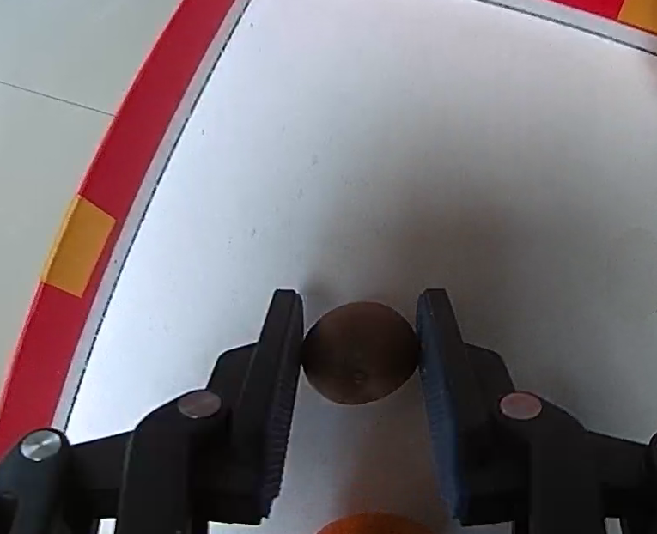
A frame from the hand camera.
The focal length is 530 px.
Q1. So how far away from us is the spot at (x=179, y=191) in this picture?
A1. Depth: 151 millimetres.

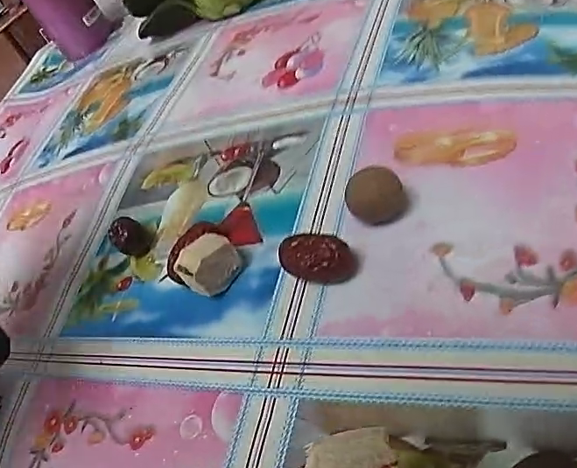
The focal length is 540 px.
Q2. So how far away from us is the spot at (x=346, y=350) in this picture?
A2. Depth: 186 millimetres.

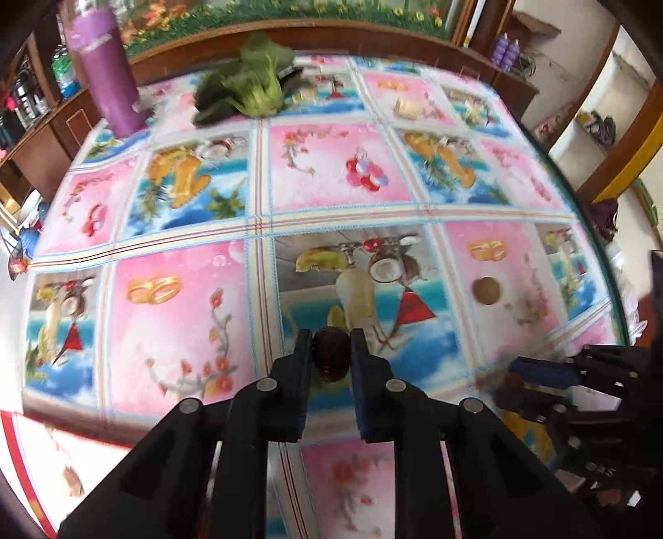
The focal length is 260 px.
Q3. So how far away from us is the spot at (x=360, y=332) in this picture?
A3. Depth: 117 millimetres.

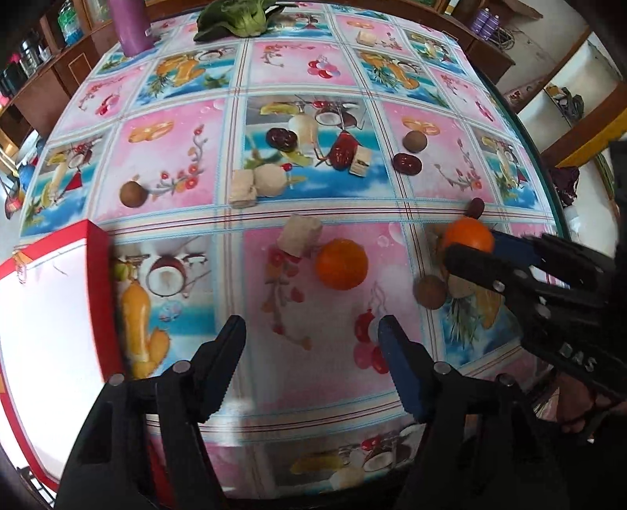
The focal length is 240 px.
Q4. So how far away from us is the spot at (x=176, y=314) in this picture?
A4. Depth: 144 millimetres.

